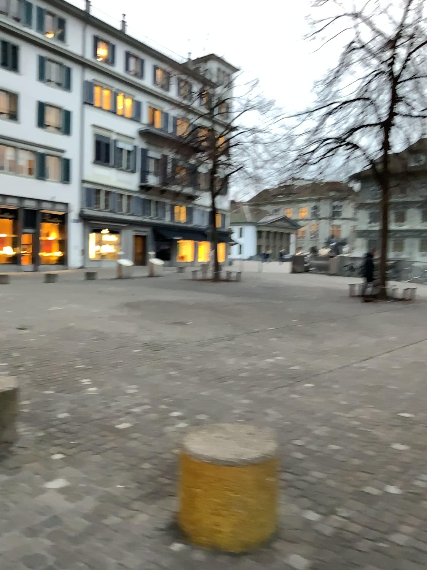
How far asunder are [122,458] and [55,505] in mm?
614

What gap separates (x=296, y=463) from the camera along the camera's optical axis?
3.10 metres

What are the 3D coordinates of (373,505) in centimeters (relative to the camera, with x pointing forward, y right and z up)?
(258, 87, -123)

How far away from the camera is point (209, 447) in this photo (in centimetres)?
230

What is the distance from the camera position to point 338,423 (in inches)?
151

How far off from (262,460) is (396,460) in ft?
4.91

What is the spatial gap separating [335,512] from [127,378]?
2.84m

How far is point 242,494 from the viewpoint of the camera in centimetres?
205

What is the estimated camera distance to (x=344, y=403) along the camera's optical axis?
4348mm

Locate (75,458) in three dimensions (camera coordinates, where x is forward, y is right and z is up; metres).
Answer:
(3.05, -0.88, -1.15)

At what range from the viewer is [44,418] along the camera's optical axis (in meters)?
3.69

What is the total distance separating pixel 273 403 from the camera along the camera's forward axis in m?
4.29

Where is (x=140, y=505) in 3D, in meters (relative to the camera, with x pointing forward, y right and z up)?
(2.52, -0.38, -1.20)

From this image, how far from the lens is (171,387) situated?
462 cm

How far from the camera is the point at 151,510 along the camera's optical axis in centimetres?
248
